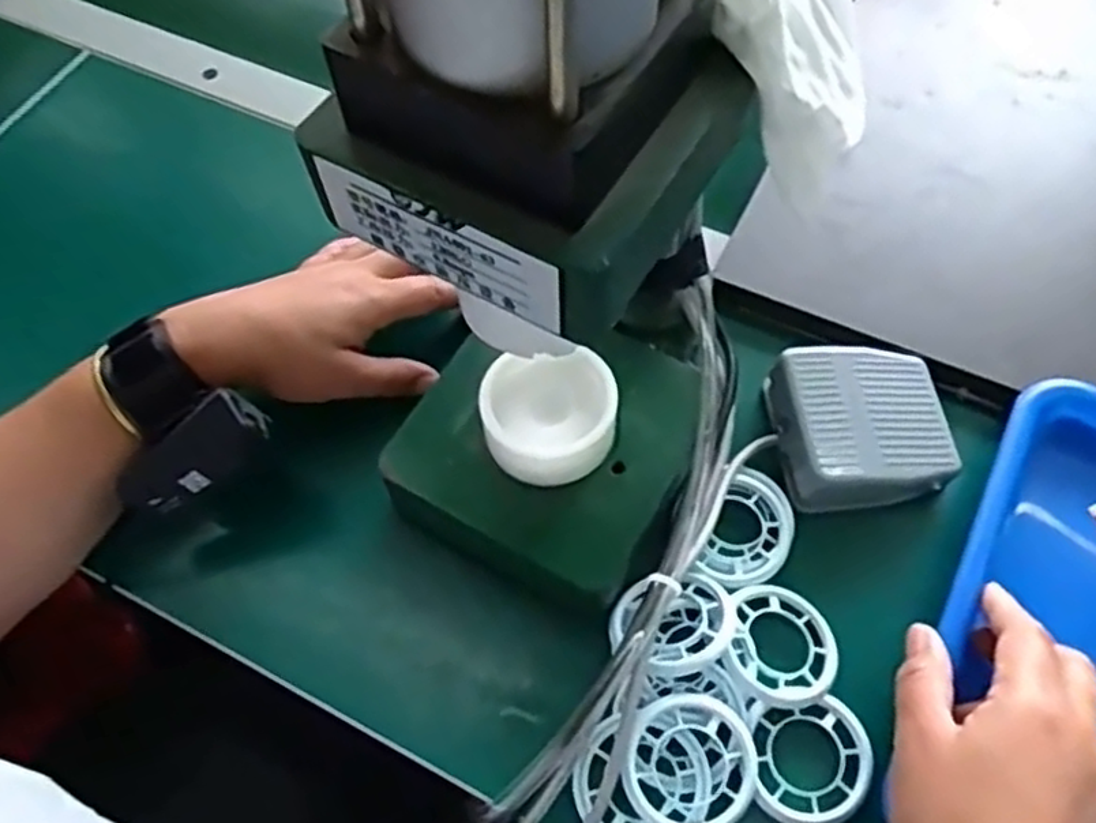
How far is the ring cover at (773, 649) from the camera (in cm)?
38.6
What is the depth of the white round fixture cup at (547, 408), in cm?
39.6
